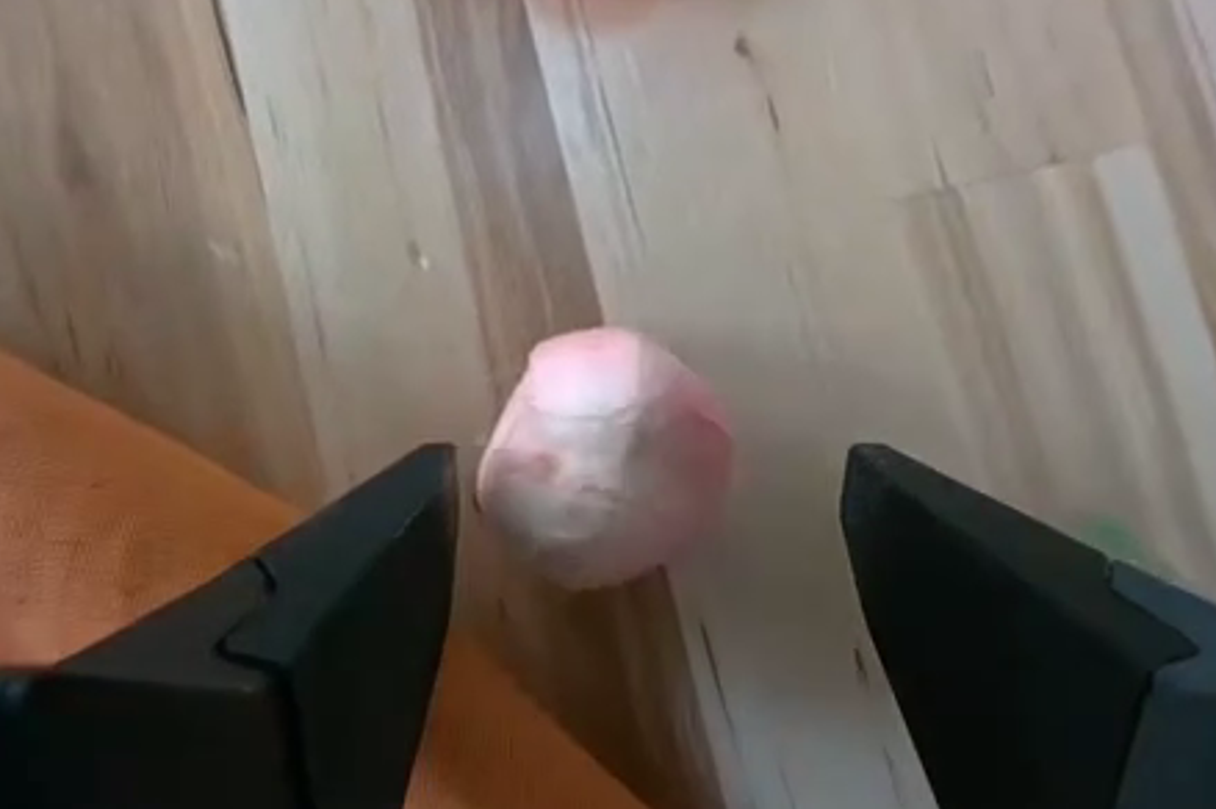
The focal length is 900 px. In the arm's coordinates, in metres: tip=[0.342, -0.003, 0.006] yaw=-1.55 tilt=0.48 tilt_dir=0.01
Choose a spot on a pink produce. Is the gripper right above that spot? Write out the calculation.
Pink produce: at (608, 458)
Spot straight below the gripper: (670, 491)
Gap right in the picture ≈ -0.008 m
Gap up in the picture ≈ 0.004 m
Picture right, in the arm's axes = (cos(yaw), sin(yaw)) = (cos(-1.55), sin(-1.55)) = (0.021, -1.000)
Picture up, in the arm's axes = (-sin(yaw), cos(yaw)) = (1.000, 0.021)
Move = gap right × picture right + gap up × picture up = -0.008 × (0.021, -1.000) + 0.004 × (1.000, 0.021) = (0.004, 0.008) m
Goal = tip + move = (0.342, -0.003) + (0.004, 0.008) = (0.346, 0.005) m
Distance to move = √(0.004² + 0.008²) = 0.009 m
Lined up (within 0.02 m)? 0.009 < 0.02, so yes
